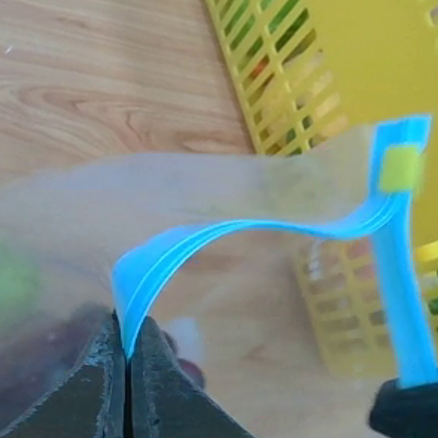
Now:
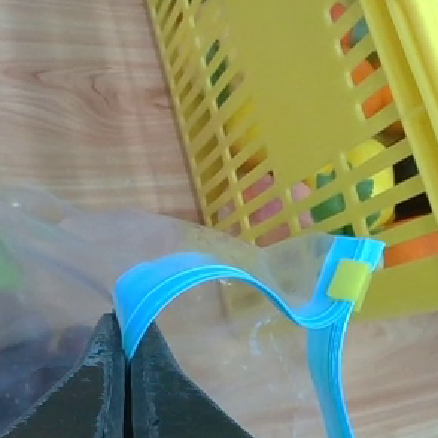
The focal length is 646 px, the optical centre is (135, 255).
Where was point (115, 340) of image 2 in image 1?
on the gripper
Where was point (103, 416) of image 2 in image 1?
on the gripper
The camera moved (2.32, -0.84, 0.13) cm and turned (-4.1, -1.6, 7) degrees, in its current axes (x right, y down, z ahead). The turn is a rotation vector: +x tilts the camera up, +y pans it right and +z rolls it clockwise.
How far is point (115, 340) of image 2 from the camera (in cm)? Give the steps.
Same point in image 1: it moves with the camera, so can't triangulate
Depth by eye ≈ 13.0 cm
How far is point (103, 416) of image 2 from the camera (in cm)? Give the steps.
Same point in image 1: it moves with the camera, so can't triangulate
Depth by eye ≈ 9.1 cm
